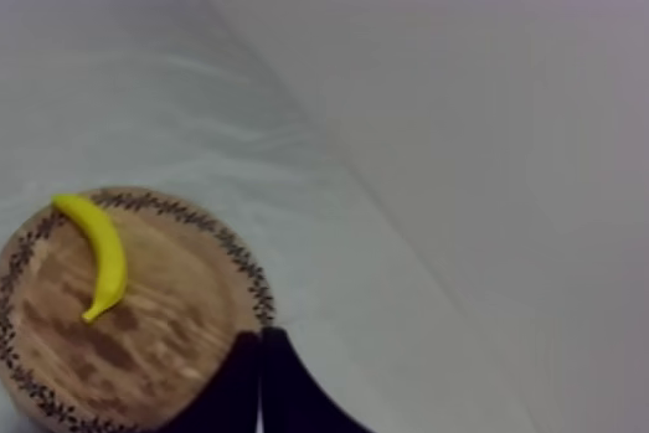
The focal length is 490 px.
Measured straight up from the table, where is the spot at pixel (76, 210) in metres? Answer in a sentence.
It's 0.028 m up.

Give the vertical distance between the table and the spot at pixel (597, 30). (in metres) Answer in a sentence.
Its height is 0.368 m.

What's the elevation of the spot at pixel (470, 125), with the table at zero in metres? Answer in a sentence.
It's 0.173 m up.

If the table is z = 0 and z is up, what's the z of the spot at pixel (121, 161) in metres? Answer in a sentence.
Its height is 0.000 m.

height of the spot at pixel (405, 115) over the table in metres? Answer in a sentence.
It's 0.115 m up.

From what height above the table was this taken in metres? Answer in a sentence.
It's 0.456 m up.

